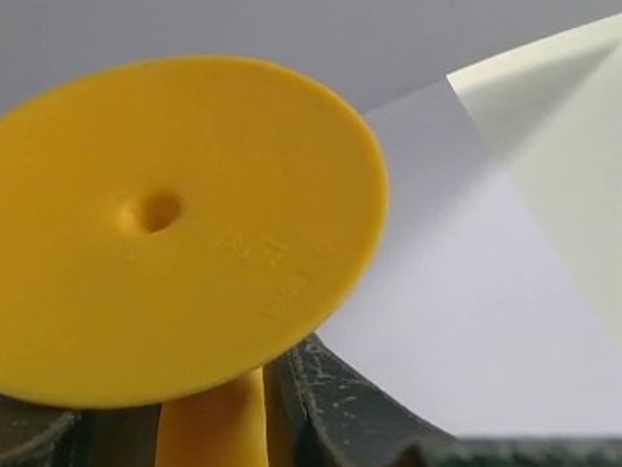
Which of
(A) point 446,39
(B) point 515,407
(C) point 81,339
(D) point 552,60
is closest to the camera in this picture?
(C) point 81,339

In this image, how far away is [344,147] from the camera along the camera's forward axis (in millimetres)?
111

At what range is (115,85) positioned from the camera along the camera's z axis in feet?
0.406

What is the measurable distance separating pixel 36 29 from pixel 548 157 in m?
0.709

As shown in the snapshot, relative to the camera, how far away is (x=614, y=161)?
1.012 meters

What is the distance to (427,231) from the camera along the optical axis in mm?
942

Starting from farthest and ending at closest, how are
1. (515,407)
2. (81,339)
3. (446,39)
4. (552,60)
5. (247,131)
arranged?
(552,60)
(446,39)
(515,407)
(247,131)
(81,339)

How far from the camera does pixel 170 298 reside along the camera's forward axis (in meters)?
0.090

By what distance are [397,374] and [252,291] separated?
80.2cm

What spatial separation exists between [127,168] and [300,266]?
3.5cm

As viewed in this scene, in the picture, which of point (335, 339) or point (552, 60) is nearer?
point (335, 339)

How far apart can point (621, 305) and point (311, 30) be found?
0.536 metres

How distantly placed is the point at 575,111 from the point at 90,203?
103.4 centimetres

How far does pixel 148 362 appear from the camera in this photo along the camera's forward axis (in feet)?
0.274

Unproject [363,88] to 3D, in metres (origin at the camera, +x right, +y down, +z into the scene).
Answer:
(0.071, -0.200, 0.965)

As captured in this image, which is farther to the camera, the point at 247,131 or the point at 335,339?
the point at 335,339

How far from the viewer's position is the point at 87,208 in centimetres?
10.2

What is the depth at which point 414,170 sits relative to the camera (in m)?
0.976

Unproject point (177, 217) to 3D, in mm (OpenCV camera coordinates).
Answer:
(-21, -2, 105)

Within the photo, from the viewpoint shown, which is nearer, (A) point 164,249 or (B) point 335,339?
(A) point 164,249

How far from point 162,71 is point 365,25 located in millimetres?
769

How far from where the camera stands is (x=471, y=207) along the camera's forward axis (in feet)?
3.133

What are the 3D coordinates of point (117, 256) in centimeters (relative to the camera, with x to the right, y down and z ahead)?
(-2.8, 0.3, 9.6)
